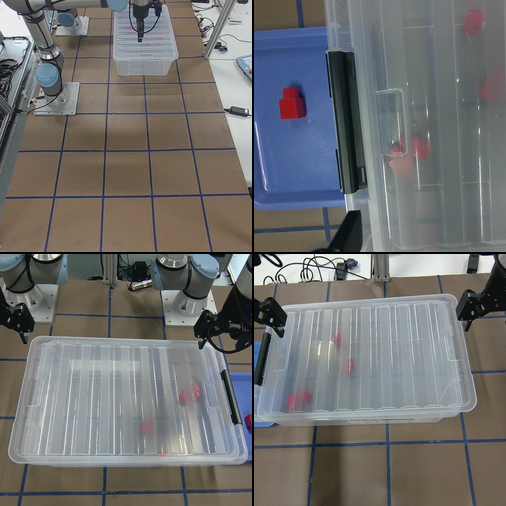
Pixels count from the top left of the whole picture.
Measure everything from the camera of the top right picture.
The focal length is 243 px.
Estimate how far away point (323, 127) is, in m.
0.45
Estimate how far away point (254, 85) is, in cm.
44.4
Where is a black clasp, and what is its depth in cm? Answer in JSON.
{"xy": [346, 121], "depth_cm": 28.4}
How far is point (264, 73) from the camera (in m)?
0.44
